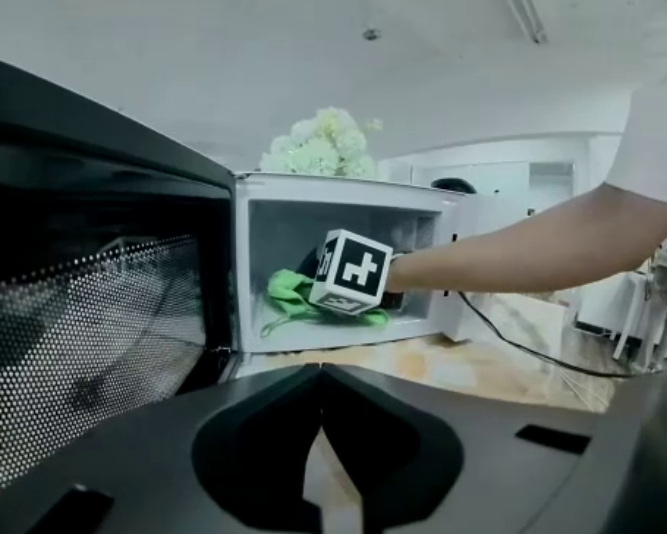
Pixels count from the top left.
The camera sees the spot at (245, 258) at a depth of 24.8 centimeters.
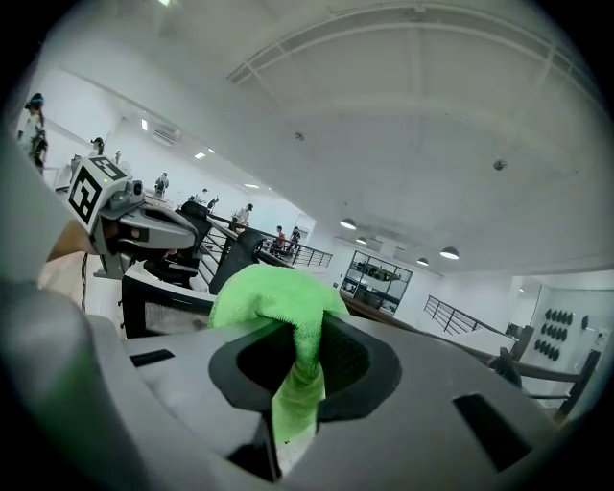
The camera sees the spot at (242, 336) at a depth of 6.5 centimeters.
